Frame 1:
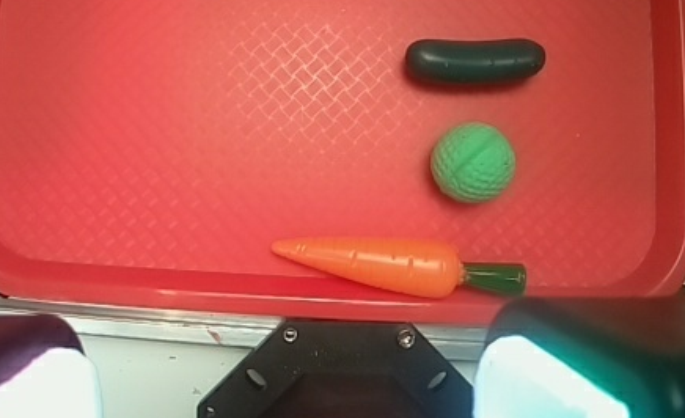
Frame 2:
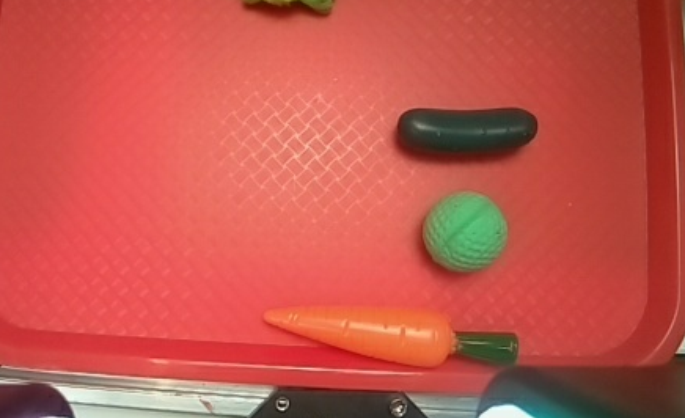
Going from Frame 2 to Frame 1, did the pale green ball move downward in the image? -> no
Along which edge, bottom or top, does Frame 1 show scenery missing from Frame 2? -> bottom
